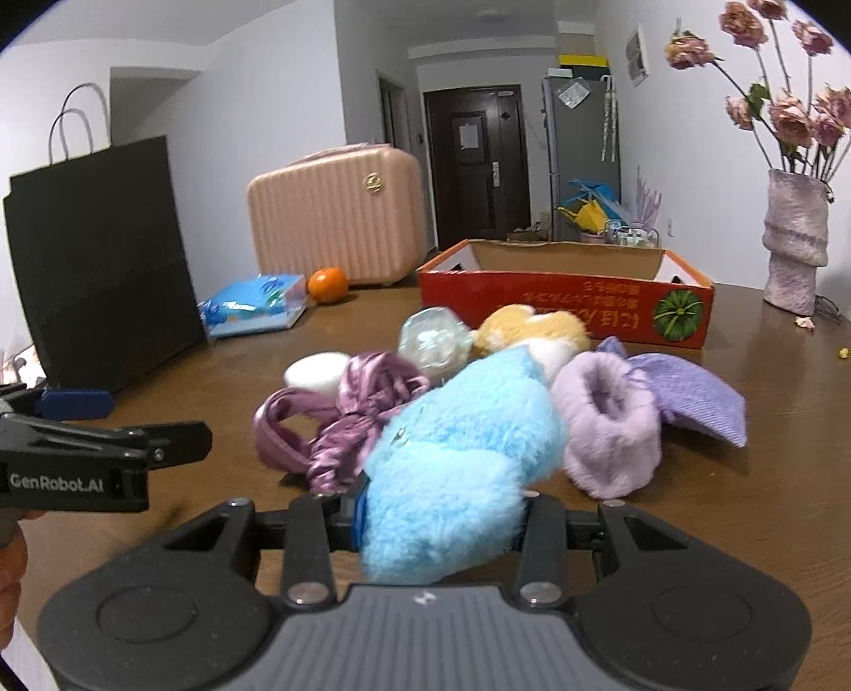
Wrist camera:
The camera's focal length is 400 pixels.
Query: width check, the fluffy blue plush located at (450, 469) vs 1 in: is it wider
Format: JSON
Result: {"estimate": true}
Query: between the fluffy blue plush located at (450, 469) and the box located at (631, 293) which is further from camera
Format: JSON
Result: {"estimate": "box"}
